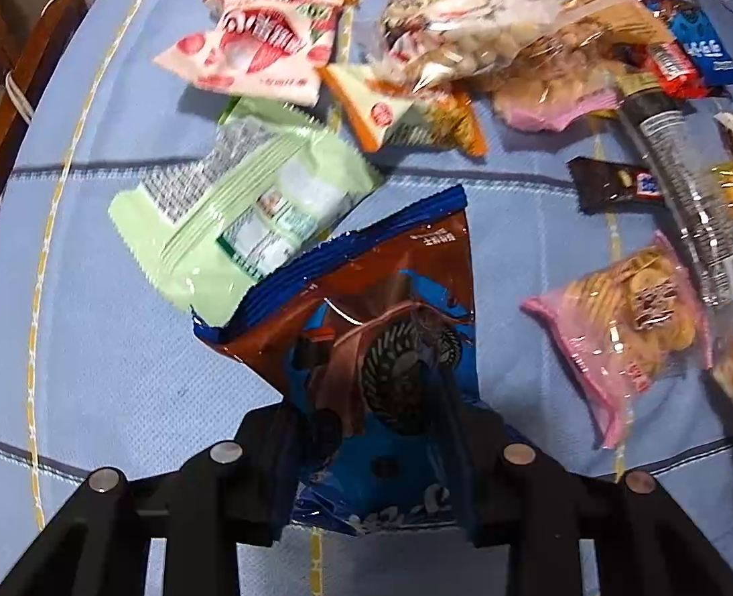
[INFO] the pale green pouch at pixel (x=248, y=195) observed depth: 16 cm
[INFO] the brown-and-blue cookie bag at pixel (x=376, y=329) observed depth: 10 cm
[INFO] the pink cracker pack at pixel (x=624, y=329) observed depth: 16 cm
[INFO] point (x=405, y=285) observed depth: 11 cm
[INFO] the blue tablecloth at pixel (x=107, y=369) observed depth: 17 cm
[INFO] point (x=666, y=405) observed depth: 18 cm
